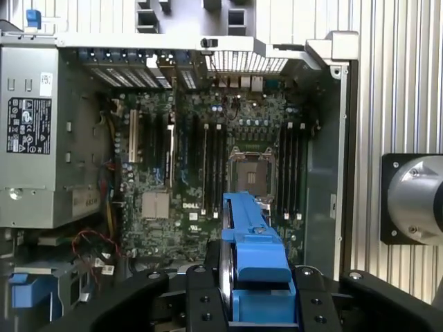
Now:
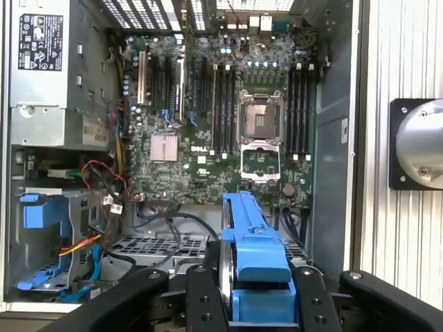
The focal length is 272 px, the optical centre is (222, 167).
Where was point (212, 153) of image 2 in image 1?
[203, 211]
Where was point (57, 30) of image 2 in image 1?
[45, 114]
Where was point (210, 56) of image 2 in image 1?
[202, 112]
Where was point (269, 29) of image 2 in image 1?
[260, 89]
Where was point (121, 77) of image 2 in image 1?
[112, 136]
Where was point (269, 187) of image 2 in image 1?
hidden
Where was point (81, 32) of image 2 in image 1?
[70, 109]
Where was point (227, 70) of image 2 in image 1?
[218, 129]
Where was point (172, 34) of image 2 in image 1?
[163, 90]
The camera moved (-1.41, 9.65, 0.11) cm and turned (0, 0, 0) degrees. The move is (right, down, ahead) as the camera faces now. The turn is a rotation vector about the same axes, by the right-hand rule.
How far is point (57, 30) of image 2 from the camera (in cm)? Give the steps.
In image 1: (45, 114)
Lens distortion: small
Without the rotation = (45, 114) rotated by (0, 0, 0) degrees = (45, 114)
Shift in y = 114 - 30 = 84 px
Pixels from centre = 114 - 167 = -53 px
Depth = (focal length * move down - pixels from centre * move ahead) / shift = (272 * 9.65 - (-53) * 0.11) / 84 = (2624.8 - (-5.83)) / 84 = 2630.63 / 84 = 31.3 cm
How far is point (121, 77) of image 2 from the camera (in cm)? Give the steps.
In image 1: (112, 136)
Lens distortion: small
Without the rotation = (112, 136) rotated by (0, 0, 0) degrees = (112, 136)
Shift in y = 136 - 77 = 59 px
Pixels from centre = 136 - 167 = -31 px
Depth = (focal length * move down - pixels from centre * move ahead) / shift = (272 * 9.65 - (-31) * 0.11) / 59 = (2624.8 - (-3.41)) / 59 = 2628.21 / 59 = 44.5 cm
